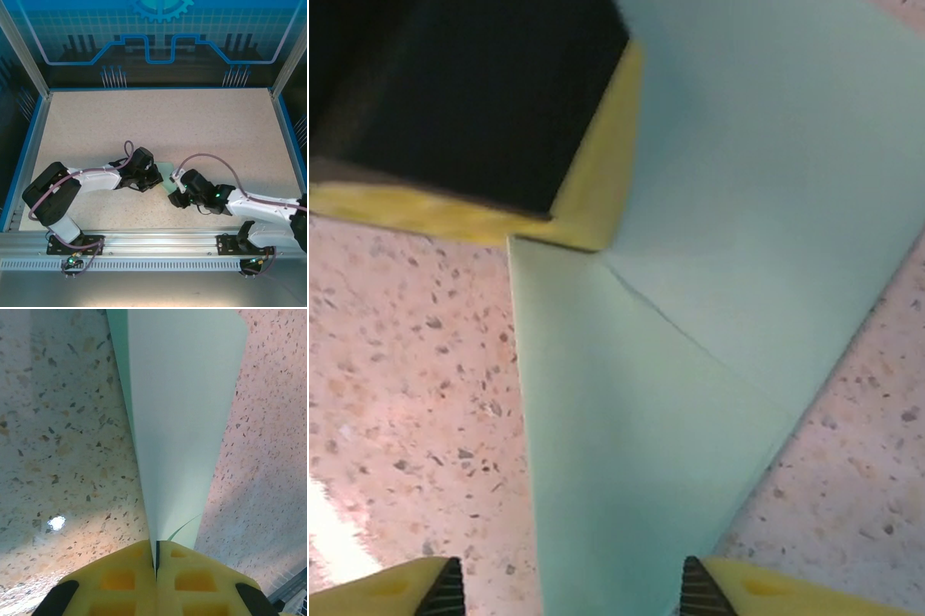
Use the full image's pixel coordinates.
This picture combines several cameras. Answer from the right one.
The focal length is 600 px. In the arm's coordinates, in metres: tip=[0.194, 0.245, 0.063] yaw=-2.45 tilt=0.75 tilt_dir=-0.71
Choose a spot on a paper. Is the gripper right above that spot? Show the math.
Paper: at (714, 297)
Where the gripper would land: (606, 568)
Error right in the picture ≈ 0.030 m
Error up in the picture ≈ 0.067 m
Picture right, in the arm's axes = (cos(yaw), sin(yaw)) = (cos(-2.45), sin(-2.45)) = (-0.770, -0.638)
Picture up, in the arm's axes = (-sin(yaw), cos(yaw)) = (0.638, -0.770)
Move = error right × picture right + error up × picture up = 0.030 × (-0.770, -0.638) + 0.067 × (0.638, -0.770) = (0.020, -0.071) m
New position = tip + move = (0.194, 0.245) + (0.020, -0.071) = (0.214, 0.174) m
Length of the move = √(0.020² + (-0.071)²) = 0.074 m
Lined up (within 0.02 m)? 0.074 ≥ 0.02, so no
